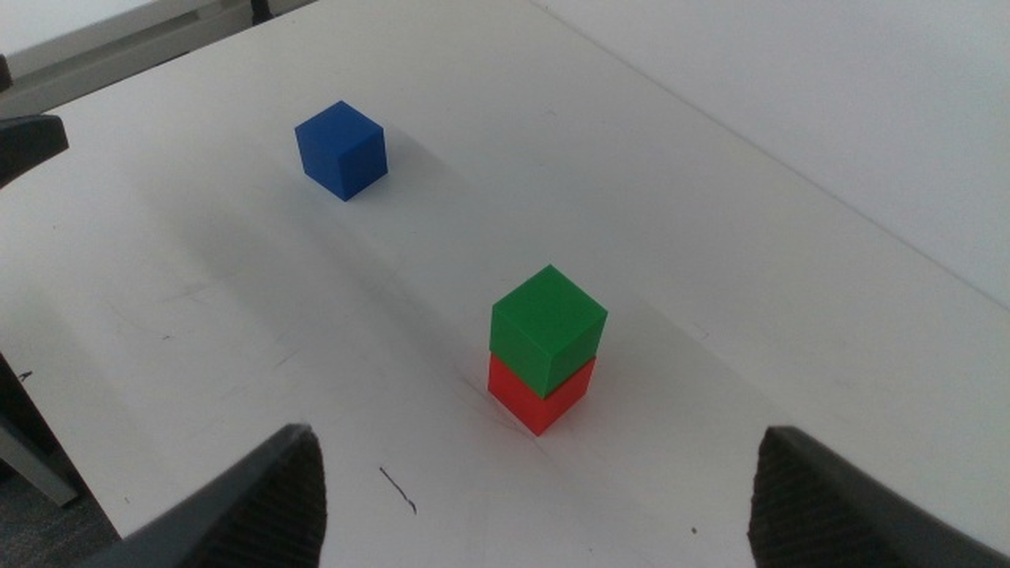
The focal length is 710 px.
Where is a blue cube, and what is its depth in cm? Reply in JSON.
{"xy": [341, 149], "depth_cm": 56.2}
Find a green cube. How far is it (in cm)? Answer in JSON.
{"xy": [548, 325], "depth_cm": 41.3}
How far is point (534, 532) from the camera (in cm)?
45.0
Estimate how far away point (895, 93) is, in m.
0.573
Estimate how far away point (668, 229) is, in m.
0.600
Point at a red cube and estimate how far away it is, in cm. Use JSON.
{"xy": [542, 398], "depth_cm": 44.6}
